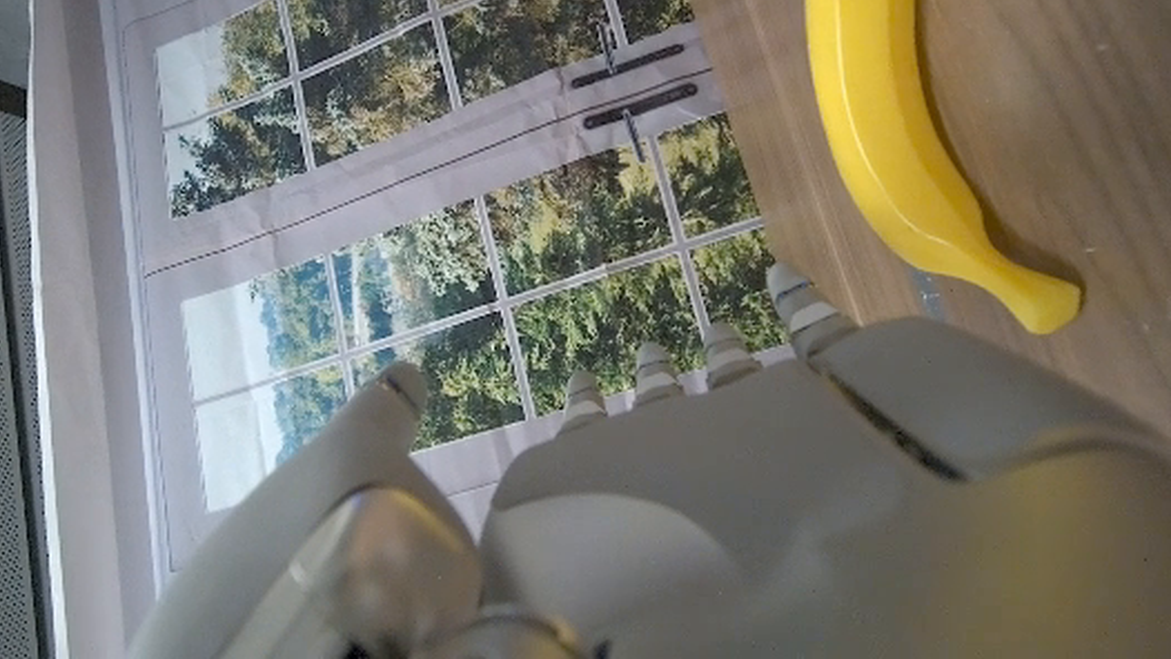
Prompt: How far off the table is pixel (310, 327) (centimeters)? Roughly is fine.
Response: It's 52 cm up.

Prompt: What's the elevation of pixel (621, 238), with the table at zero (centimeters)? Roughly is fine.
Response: It's 14 cm up.

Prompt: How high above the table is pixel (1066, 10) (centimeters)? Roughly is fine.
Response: It's 0 cm up.

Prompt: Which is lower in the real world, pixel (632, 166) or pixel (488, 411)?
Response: Pixel (632, 166) is lower.

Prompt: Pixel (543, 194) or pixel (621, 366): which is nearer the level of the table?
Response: Pixel (621, 366) is lower.

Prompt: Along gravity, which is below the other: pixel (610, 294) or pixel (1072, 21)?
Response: It's pixel (1072, 21).

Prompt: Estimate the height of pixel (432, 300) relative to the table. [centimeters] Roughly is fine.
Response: Its height is 36 cm.

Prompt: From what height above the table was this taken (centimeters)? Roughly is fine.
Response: It's 12 cm up.

